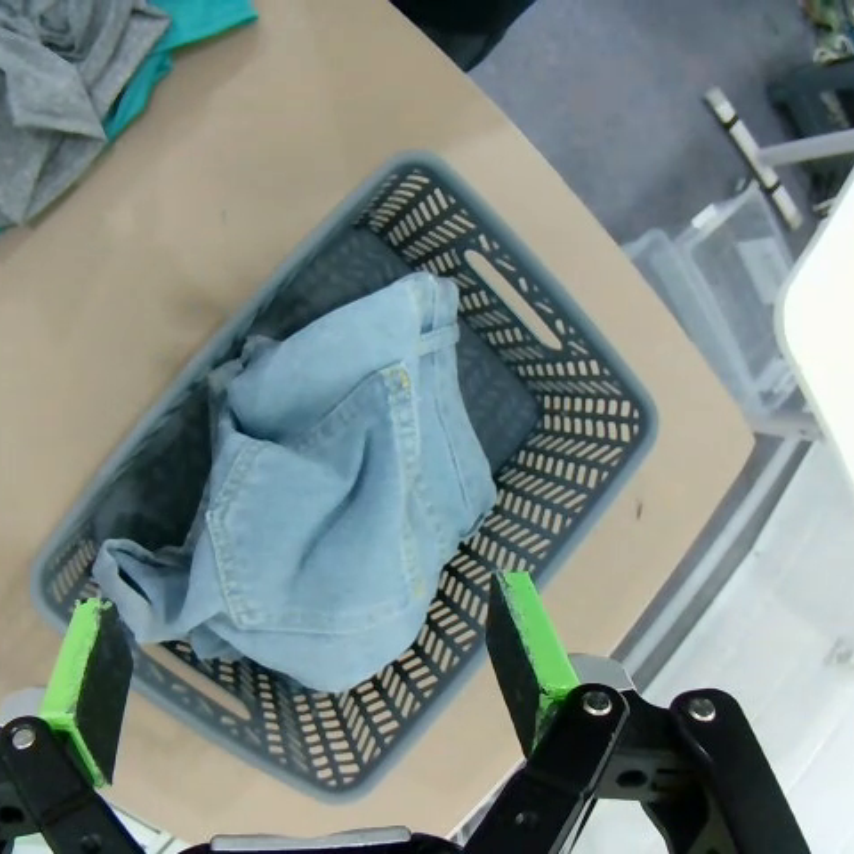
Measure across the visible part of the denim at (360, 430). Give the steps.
Physical size: about 26.6 cm
Edge pixels: (217, 658), (453, 283)
Size in the image = sqrt((453 - 217)^2 + (658 - 283)^2) = 443 px
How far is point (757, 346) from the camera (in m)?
1.644
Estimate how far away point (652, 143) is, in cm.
145.5
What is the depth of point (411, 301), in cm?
31.8
